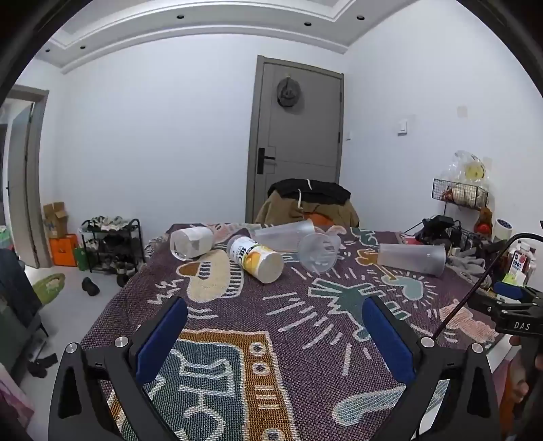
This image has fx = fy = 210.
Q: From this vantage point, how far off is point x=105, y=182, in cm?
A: Approximately 146.7 centimeters.
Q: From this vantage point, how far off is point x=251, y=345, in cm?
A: Approximately 23.5 centimeters.
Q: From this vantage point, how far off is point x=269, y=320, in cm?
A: Approximately 28.8 centimeters.
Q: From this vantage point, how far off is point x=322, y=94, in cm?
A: Approximately 164.0 centimeters.
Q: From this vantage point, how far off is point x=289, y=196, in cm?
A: Approximately 121.5 centimeters.
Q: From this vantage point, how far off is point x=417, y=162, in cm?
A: Approximately 96.7 centimeters.
